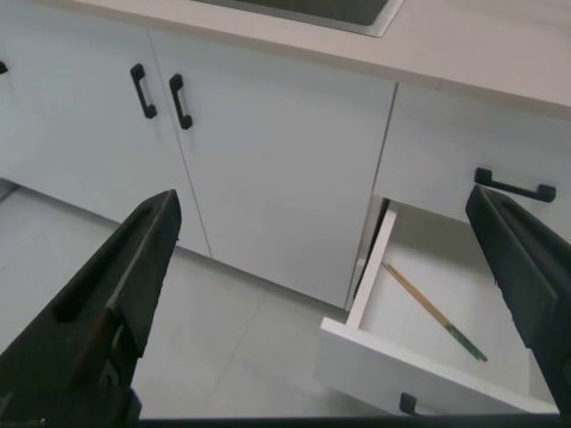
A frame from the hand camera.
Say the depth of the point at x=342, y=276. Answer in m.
0.890 metres
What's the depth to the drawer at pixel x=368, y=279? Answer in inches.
23.5 inches
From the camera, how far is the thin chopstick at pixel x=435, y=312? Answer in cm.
70.9 centimetres
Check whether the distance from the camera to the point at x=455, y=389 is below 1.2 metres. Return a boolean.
true
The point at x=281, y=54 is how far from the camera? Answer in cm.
51.8 centimetres
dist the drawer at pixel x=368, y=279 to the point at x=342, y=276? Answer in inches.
11.6 inches
